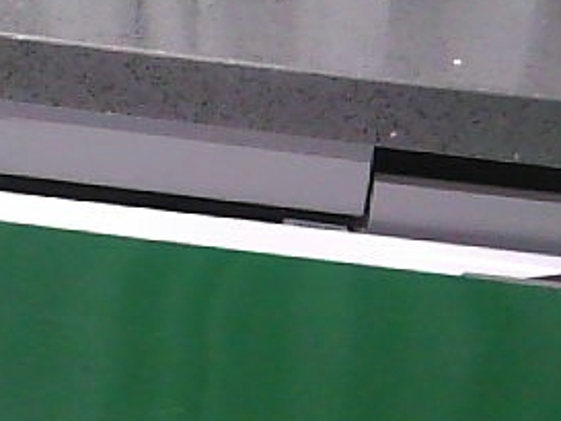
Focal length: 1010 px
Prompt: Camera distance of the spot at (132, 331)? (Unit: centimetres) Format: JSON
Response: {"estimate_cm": 34.6}

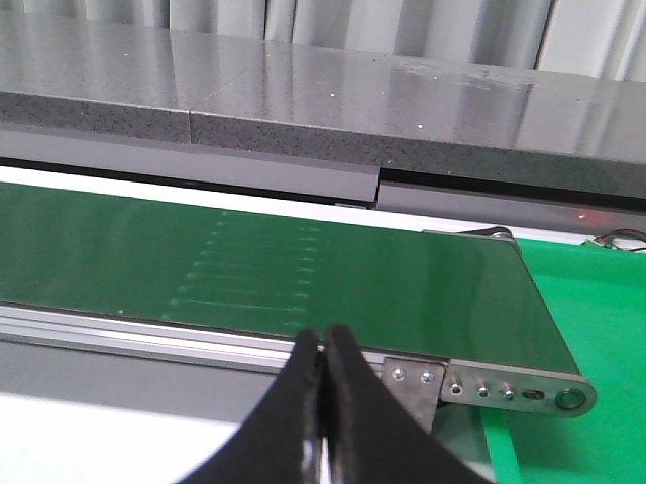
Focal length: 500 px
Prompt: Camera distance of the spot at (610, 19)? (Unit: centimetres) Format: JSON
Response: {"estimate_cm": 102.4}

